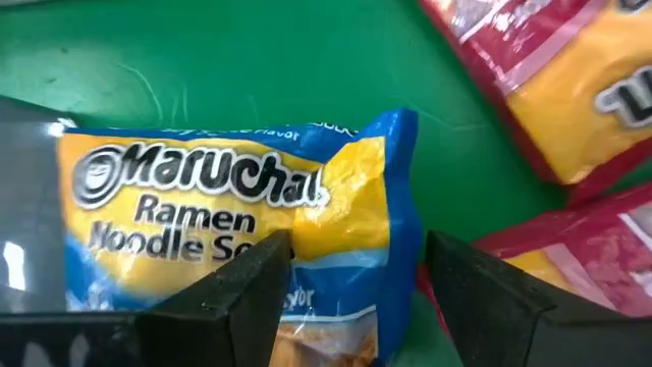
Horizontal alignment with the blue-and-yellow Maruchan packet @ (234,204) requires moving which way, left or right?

Left!

